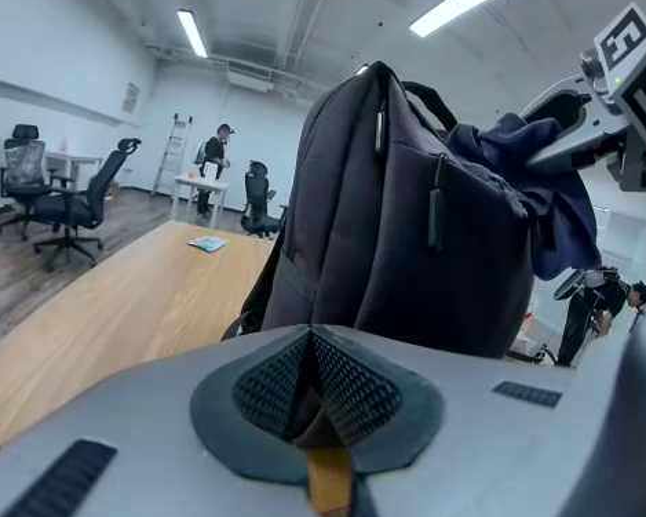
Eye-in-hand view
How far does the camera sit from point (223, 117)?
136.5 inches.
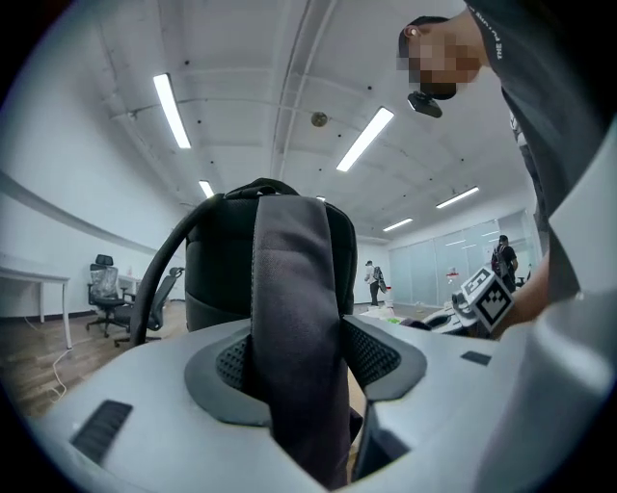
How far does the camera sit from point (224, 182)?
133.2 inches.
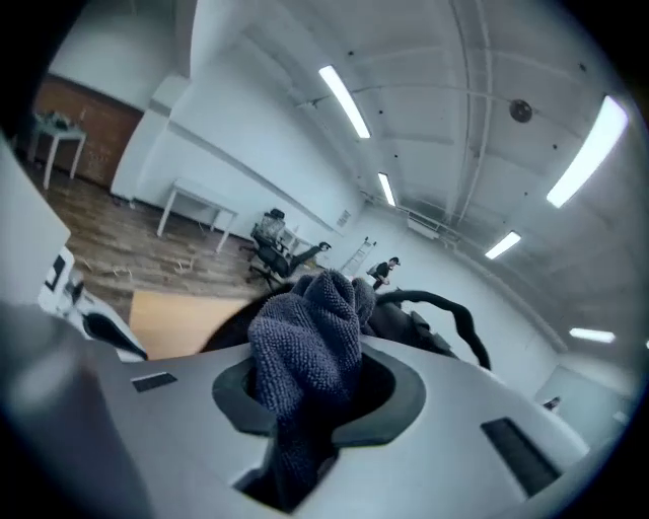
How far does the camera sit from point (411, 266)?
156.3 inches.
